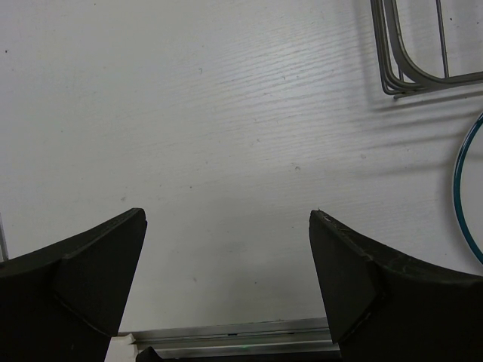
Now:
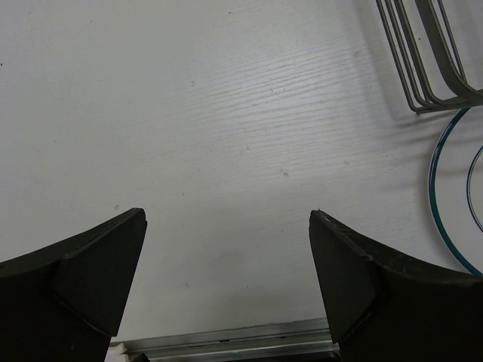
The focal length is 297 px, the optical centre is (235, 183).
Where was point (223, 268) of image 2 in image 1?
[231, 263]
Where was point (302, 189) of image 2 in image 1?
[314, 184]
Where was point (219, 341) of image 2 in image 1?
[227, 334]
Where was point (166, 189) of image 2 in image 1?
[173, 182]
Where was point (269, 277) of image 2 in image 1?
[278, 273]
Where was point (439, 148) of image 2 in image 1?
[466, 141]
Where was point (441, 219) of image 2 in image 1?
[464, 218]
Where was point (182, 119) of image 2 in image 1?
[189, 109]
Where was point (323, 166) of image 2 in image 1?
[338, 160]
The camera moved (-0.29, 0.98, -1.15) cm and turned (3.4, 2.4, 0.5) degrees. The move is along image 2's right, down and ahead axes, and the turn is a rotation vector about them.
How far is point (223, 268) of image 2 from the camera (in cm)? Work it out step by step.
Match in image 1: (231, 263)
Lens distortion: small
Corrected for the turn = (231, 263) rotated by (-3.4, -2.4, -0.5) degrees = (219, 282)
Disparity in y = 282 − 268 = 14 px
Pixels from centre = 282 − 183 = 99 px
Depth = (focal length × move down − pixels from centre × move ahead) ÷ disparity = (297 × 0.98 − 99 × (-1.15)) ÷ 14 = (291.06 − (-113.85)) ÷ 14 = 404.91 ÷ 14 = 28.9 cm
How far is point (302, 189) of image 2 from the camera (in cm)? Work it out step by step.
Match in image 1: (314, 184)
Lens distortion: small
Corrected for the turn = (314, 184) rotated by (-3.4, -2.4, -0.5) degrees = (301, 201)
Disparity in y = 201 − 189 = 12 px
Pixels from centre = 201 − 183 = 18 px
Depth = (focal length × move down − pixels from centre × move ahead) ÷ disparity = (297 × 0.98 − 18 × (-1.15)) ÷ 12 = (291.06 − (-20.7)) ÷ 12 = 311.76 ÷ 12 = 26.0 cm
